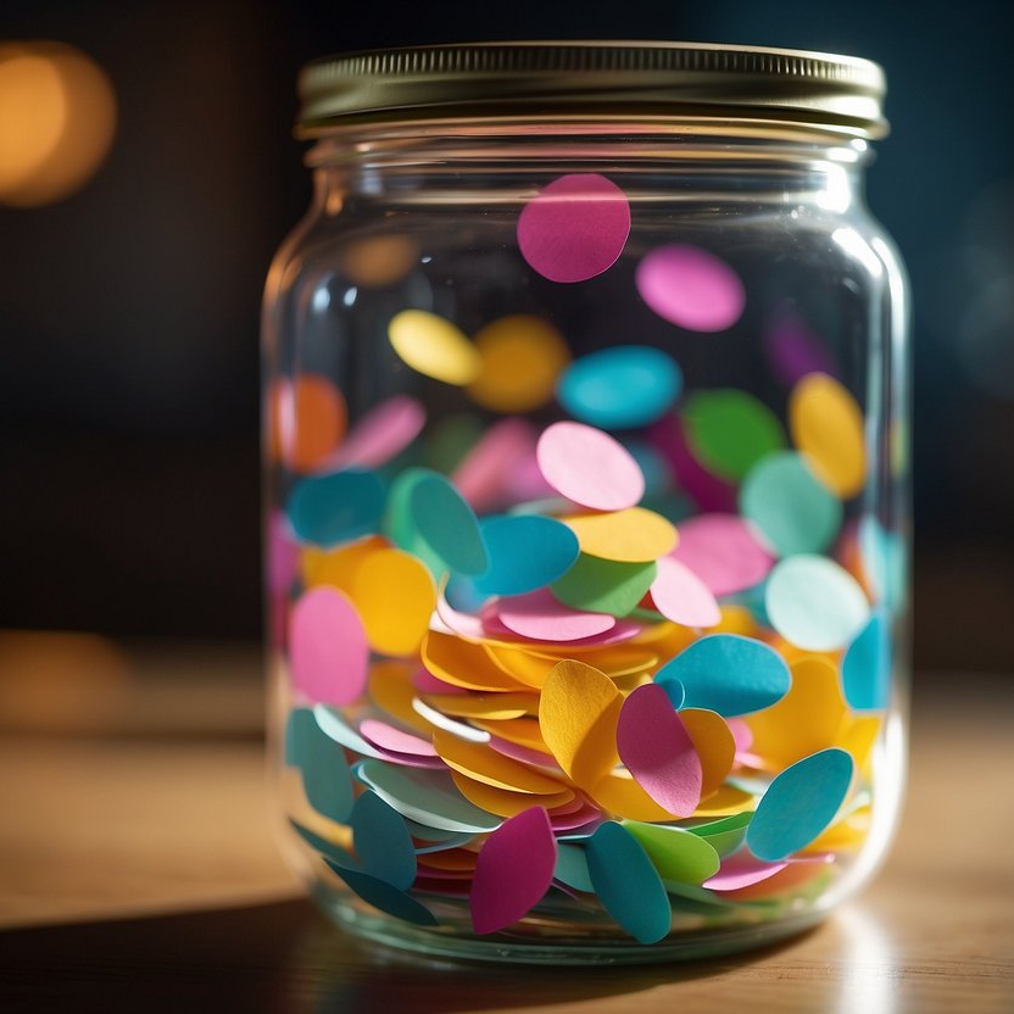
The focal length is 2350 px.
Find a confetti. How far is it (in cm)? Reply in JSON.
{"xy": [425, 797], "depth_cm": 33.6}
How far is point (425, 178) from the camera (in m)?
0.364
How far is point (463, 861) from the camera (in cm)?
33.5
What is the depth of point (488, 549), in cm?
34.6
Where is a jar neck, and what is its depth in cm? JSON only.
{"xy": [589, 150], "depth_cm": 34.9}
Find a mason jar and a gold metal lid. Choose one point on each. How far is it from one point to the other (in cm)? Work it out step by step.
Mason jar: at (588, 500), depth ≈ 35.2 cm
Gold metal lid: at (592, 85), depth ≈ 33.3 cm
Gap across the image ≈ 5.9 cm
Depth gap = 35.2 − 33.3 = 1.9 cm
Straight-line distance = √(gap across the image² + depth gap²) = √(5.9² + 1.9²) = 6.2 cm
